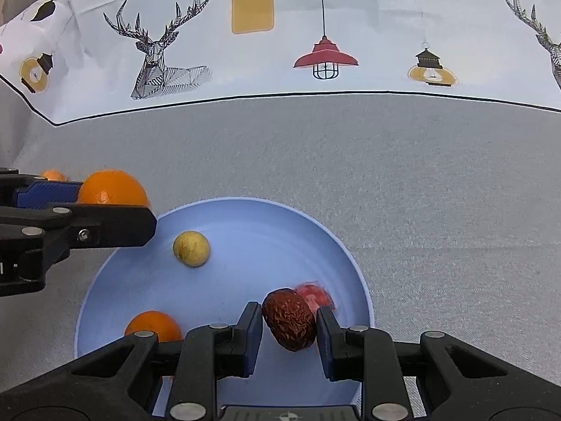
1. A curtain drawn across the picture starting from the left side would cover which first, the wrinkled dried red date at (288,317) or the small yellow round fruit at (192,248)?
the small yellow round fruit
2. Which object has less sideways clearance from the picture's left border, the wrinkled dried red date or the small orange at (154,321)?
the small orange
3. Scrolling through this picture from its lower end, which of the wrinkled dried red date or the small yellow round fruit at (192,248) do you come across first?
the wrinkled dried red date
